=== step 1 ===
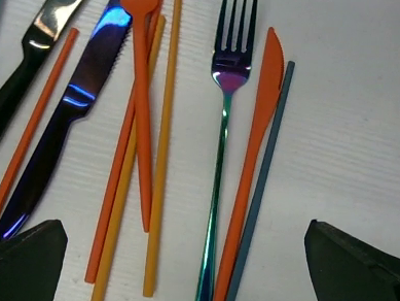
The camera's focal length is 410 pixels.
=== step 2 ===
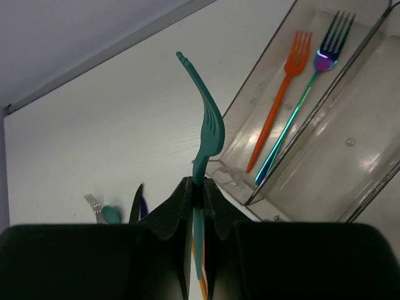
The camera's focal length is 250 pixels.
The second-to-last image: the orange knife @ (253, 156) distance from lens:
9.8 in.
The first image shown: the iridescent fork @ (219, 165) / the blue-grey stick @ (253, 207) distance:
1.3 in.
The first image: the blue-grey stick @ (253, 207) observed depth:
9.9 in.
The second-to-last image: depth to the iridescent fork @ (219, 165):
9.9 in.
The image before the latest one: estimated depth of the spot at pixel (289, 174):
9.9 in.
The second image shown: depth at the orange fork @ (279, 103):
11.7 in.
